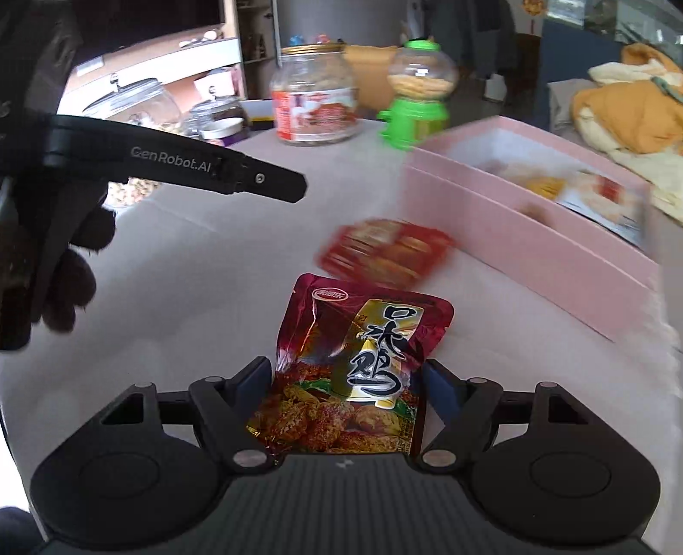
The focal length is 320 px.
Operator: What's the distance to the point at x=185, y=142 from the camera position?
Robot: Around 86mm.
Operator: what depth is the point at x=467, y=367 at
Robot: Around 160mm.
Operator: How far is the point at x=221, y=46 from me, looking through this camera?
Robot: Around 1682mm.
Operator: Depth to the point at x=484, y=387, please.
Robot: Around 83mm.
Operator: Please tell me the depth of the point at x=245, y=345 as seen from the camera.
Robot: Around 176mm.
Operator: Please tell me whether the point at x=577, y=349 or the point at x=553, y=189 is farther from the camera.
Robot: The point at x=553, y=189.
